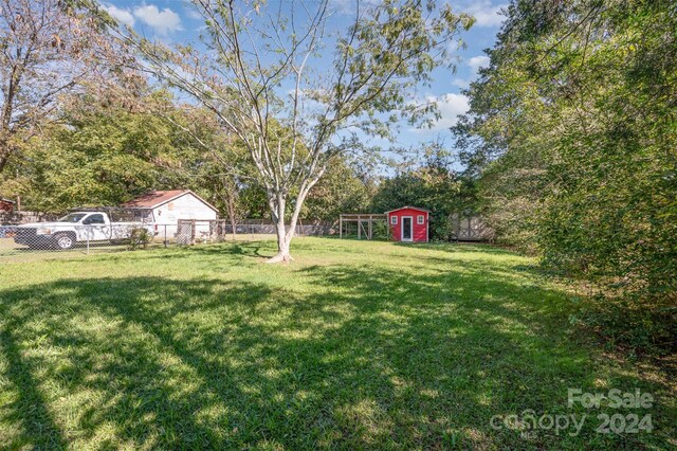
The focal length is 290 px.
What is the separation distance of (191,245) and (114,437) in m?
13.5

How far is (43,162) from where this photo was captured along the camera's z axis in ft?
53.6

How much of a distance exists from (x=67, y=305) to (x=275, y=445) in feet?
14.3

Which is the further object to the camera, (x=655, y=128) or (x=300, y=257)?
(x=300, y=257)

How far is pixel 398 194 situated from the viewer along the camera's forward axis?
888 inches

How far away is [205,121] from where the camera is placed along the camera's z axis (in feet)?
31.2

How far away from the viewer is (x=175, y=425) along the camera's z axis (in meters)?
2.07

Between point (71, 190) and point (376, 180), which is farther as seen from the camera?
point (71, 190)

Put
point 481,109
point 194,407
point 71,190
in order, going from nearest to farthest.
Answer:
1. point 194,407
2. point 71,190
3. point 481,109

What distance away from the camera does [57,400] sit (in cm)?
228

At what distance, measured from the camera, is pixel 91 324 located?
12.2ft

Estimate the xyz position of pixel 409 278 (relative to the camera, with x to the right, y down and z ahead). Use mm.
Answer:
(1684, 1260, 6906)

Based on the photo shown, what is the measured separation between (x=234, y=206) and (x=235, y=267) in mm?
19597

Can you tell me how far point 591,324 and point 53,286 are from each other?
8439mm

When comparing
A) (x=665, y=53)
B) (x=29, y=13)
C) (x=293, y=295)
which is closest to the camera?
(x=665, y=53)

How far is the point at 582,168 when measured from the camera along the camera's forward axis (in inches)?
150

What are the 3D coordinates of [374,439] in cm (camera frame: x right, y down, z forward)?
(24, 143, 196)

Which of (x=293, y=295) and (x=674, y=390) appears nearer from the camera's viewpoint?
(x=674, y=390)

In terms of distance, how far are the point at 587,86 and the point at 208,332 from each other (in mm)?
6246

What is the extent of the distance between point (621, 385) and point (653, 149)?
2656 mm

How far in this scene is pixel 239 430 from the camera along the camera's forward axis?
202cm

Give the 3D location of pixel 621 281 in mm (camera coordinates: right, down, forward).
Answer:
(3230, 634, 3342)

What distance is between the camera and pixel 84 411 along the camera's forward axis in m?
2.18
